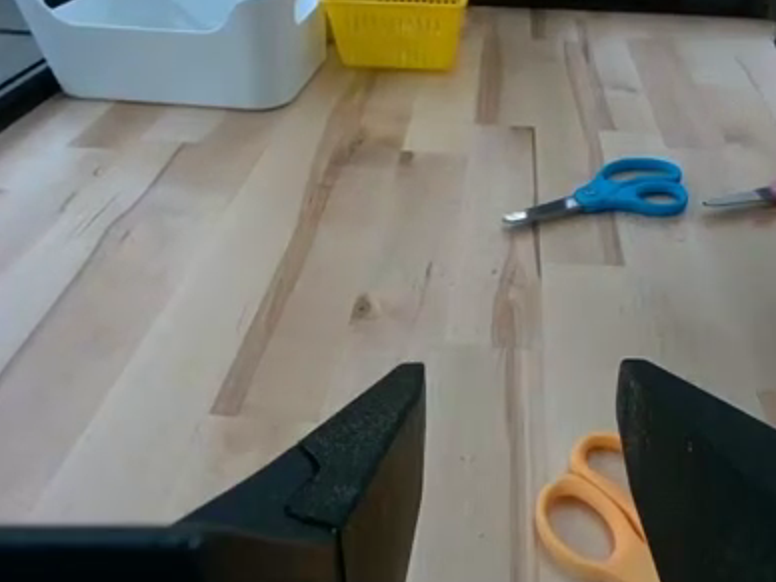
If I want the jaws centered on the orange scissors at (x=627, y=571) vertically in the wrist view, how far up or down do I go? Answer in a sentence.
For the arm to point straight at the orange scissors at (x=627, y=571), its up/down shift in the gripper's own frame is 98mm down.
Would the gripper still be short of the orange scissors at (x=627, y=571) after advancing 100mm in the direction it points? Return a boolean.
false
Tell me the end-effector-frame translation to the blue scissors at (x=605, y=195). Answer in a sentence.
In gripper coordinates, the offset from the fingertips to the blue scissors at (x=605, y=195) is 70mm to the right, 30mm down and 274mm forward.
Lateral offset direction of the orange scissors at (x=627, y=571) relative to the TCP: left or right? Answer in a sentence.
The lateral correction needed for the orange scissors at (x=627, y=571) is to the right.
